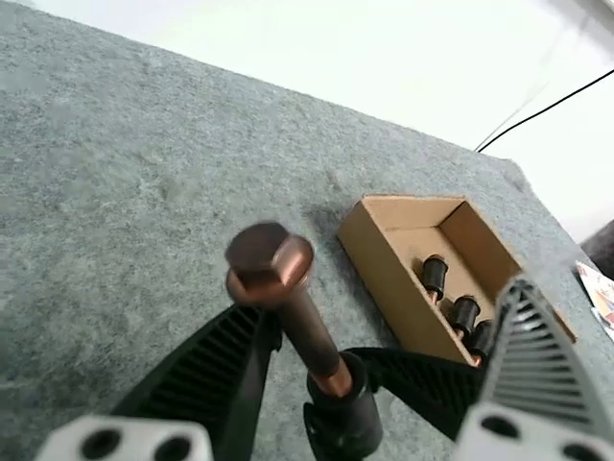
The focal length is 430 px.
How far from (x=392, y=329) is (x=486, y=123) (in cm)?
44.7

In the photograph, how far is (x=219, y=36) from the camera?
0.41 meters

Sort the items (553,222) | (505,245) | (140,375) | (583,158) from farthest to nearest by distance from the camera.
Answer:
(583,158) → (553,222) → (505,245) → (140,375)

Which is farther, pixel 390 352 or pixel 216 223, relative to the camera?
pixel 216 223

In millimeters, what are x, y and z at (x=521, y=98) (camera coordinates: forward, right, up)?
(615, 303, 186)

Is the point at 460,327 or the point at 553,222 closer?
the point at 460,327

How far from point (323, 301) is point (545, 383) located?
214 millimetres

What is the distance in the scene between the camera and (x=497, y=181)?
24.27 inches

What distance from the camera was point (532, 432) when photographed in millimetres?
64

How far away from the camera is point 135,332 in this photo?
0.21 m

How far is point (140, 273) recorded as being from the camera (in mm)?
233

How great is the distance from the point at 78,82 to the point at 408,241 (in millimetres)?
291

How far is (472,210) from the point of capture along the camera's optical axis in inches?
16.05

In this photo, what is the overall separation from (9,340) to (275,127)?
0.29 meters

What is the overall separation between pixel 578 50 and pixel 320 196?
0.46 meters

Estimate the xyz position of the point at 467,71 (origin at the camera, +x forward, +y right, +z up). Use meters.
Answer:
(0.544, 0.200, 0.198)

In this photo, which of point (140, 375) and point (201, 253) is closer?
point (140, 375)

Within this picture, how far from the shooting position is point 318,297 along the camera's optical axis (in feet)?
0.94

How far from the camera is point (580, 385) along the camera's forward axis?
7.5cm

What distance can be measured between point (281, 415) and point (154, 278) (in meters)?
0.10

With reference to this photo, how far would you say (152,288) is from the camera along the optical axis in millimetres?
230

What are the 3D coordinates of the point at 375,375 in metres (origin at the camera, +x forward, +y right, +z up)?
(0.136, 0.021, -0.045)

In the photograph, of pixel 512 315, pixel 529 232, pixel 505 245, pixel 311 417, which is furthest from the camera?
pixel 529 232
